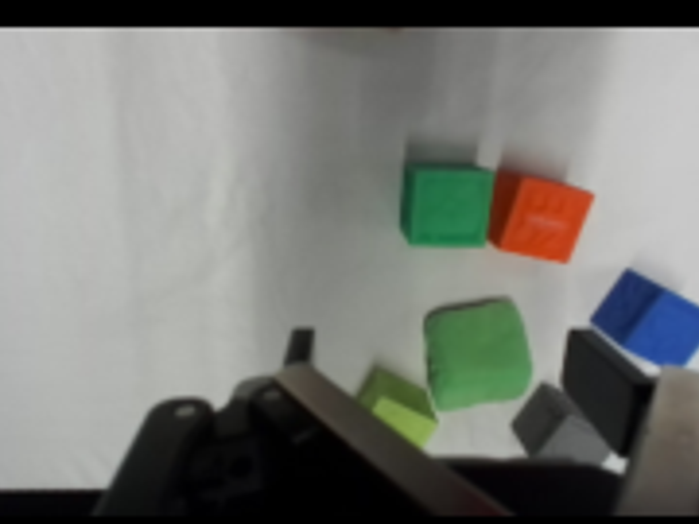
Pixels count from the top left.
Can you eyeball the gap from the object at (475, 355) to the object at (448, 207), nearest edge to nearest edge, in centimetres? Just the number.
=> 7.1
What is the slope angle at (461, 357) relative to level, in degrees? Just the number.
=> 43
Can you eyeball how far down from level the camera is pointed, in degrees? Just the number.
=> 74
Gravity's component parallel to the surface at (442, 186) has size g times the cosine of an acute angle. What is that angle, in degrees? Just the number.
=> 86
